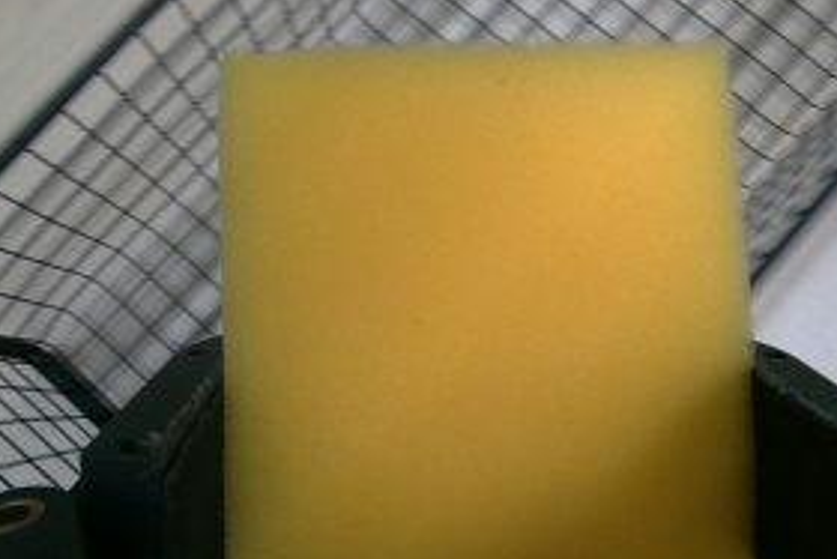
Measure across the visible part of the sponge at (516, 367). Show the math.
Physical span ≈ 6.6 cm
Opposite edges: (225, 373), (748, 364)
Span in pixels = √((748 - 225)² + (373 - 364)²) = 523 px
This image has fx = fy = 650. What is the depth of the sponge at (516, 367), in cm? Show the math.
Distance = focal length · physical span / span in pixels = 650 · 6.6 / 523 = 8.2 cm
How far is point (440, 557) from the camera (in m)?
0.08
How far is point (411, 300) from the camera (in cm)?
7.9
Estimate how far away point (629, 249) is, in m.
0.08
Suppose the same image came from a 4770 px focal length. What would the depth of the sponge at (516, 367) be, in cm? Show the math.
Distance = focal length · physical span / span in pixels = 4770 · 6.6 / 523 = 60.2 cm
